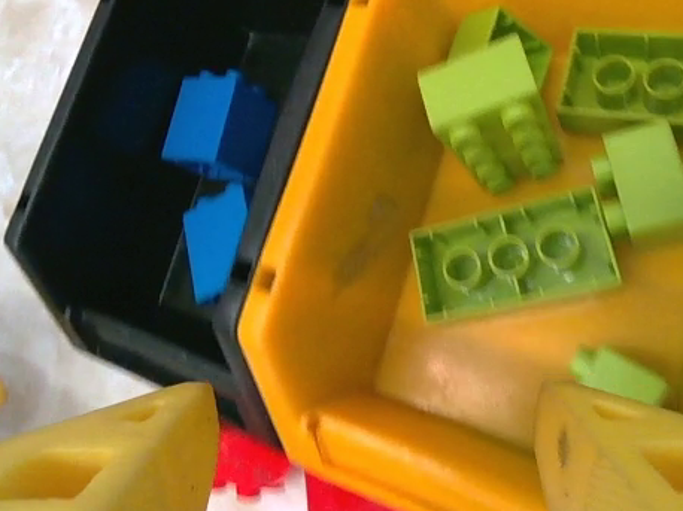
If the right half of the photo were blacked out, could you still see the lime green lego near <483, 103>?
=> No
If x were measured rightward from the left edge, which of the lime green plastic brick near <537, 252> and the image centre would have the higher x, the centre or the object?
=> The object
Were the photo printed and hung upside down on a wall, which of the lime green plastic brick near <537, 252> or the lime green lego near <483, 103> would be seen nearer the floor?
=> The lime green lego
